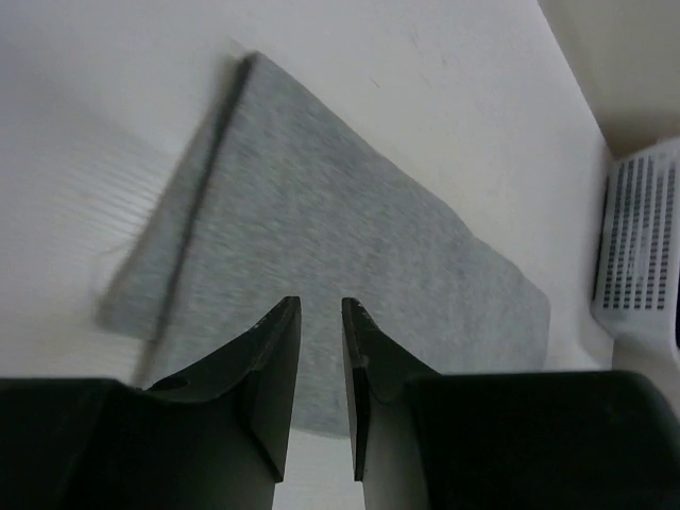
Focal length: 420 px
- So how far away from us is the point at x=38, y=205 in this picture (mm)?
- Approx. 161mm.
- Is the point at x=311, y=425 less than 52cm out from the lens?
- Yes.
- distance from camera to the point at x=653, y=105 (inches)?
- Approx. 24.5in.
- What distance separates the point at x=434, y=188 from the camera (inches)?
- Approx. 13.5in.
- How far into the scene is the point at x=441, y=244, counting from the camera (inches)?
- Approx. 13.8in.
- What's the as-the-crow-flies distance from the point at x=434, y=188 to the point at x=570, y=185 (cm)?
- Approx. 33.4cm.
